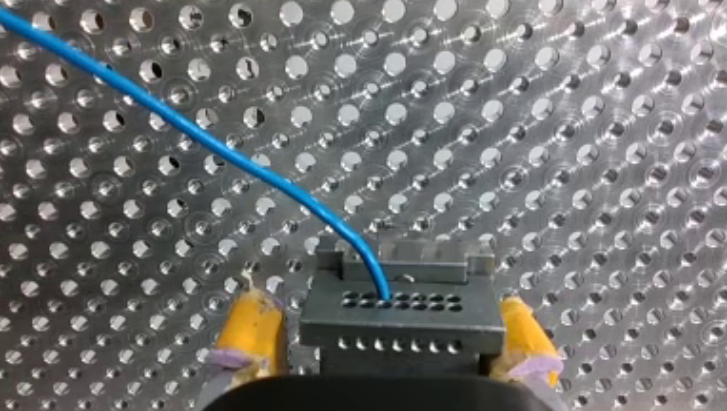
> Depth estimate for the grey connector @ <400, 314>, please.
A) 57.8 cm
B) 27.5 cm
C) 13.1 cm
C
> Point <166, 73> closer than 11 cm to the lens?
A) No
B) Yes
A
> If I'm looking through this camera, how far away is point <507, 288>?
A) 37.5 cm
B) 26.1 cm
B
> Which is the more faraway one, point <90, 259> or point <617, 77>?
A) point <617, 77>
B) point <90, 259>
B
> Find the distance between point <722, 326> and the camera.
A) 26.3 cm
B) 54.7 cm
A
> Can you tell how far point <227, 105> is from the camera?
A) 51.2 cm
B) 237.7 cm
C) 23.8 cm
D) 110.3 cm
C
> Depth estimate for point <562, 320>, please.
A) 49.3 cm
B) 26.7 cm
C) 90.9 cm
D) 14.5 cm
B
